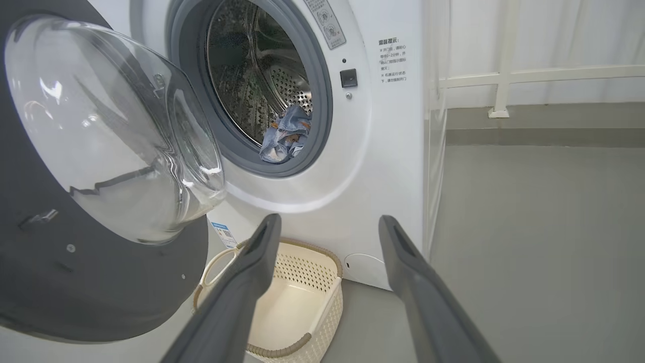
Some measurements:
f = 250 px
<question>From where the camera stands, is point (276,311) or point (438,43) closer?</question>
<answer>point (438,43)</answer>
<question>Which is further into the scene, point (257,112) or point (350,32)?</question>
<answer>point (257,112)</answer>
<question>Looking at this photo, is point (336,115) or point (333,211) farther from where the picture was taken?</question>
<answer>point (333,211)</answer>
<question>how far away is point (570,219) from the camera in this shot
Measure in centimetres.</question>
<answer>57 centimetres</answer>
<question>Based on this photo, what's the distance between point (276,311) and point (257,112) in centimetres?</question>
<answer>48 centimetres</answer>
